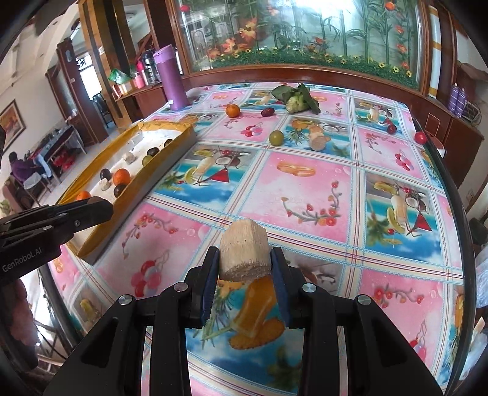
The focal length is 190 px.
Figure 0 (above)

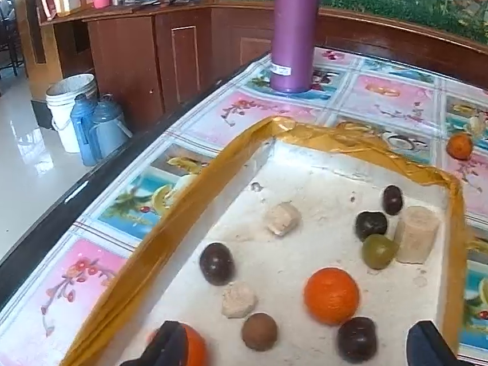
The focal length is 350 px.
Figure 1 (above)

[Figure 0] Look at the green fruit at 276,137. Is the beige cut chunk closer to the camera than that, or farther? Closer.
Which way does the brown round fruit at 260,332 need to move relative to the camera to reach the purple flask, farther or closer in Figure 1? Farther.
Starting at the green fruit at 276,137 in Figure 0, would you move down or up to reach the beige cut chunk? Down.
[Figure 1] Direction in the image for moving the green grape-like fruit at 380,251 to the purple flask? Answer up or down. Up.
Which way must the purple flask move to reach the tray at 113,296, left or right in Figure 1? Left.
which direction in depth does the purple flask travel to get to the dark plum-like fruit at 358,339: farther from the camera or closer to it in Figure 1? Closer.
